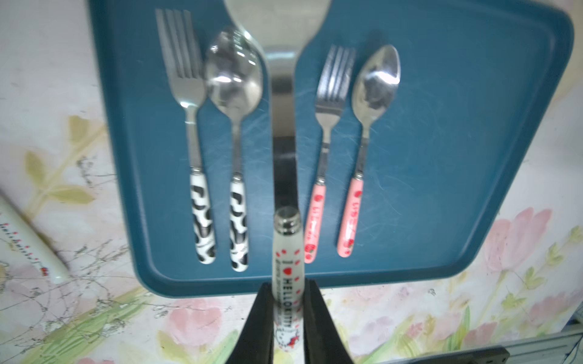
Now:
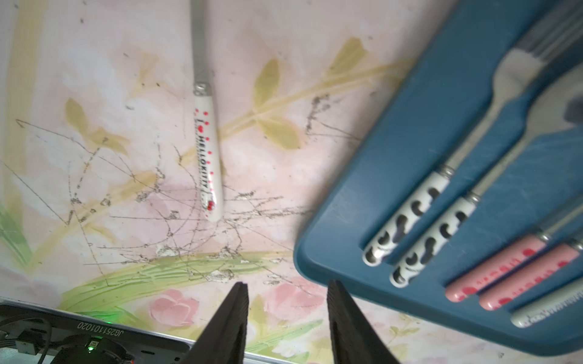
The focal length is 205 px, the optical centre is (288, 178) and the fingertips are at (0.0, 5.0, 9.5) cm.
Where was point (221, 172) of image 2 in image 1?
[46, 242]
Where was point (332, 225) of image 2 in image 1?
[161, 244]
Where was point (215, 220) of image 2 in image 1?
[64, 281]
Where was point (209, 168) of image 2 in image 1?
[23, 243]
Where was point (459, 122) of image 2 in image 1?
[182, 133]
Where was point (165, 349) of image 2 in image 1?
out of view
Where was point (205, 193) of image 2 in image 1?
[34, 263]
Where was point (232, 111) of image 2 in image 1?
[24, 196]
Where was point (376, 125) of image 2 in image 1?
[120, 162]
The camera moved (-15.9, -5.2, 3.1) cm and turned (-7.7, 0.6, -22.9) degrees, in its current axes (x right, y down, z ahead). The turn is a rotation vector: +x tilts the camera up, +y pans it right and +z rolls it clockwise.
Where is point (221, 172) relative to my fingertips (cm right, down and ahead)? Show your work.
Match in image 1: (46, 242)
Lens distortion: small
Corrected for the turn = (46, 242) rotated by (7.7, -0.6, 22.9) degrees = (41, 115)
Disparity in x = 41 − 221 = -180 px
Pixels from centre = 41 − 288 = -247 px
Depth = (focal length × move right − pixels from centre × move ahead) ÷ disparity = (205 × (-15.9) − (-247) × 3.1) ÷ (-180) = (-3259.5 − (-765.7)) ÷ (-180) = -2493.8 ÷ (-180) = 13.9 cm
Right of the camera = (x − centre x) × depth ÷ focal length = (221 − 288) × 13.9 ÷ 205 = -4.5 cm
Down from the camera = (y − centre y) × depth ÷ focal length = (172 − 178) × 13.9 ÷ 205 = -0.4 cm
From the fingertips = (right, down, depth) − fingertips = (-4.5, -0.4, 13.9) − (0.0, 5.0, 9.5) = (-4.5, -5.4, 4.4) cm
Would the fingertips close on that exact spot? no
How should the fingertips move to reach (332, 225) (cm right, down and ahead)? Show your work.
Match in image 1: (161, 244)
Lens distortion: small
Corrected for the turn = (161, 244) rotated by (7.7, -0.6, 22.9) degrees = (150, 162)
Disparity in x = 150 − 332 = -182 px
Pixels from centre = 150 − 288 = -138 px
Depth = (focal length × move right − pixels from centre × move ahead) ÷ disparity = (205 × (-15.9) − (-138) × 3.1) ÷ (-182) = (-3259.5 − (-427.8)) ÷ (-182) = -2831.7 ÷ (-182) = 15.6 cm
Right of the camera ≈ 3.3 cm
Down from the camera ≈ 3.3 cm
From the fingertips = (right, down, depth) − fingertips = (3.3, 3.3, 15.6) − (0.0, 5.0, 9.5) = (3.3, -1.7, 6.1) cm
Would the fingertips close on that exact spot? no
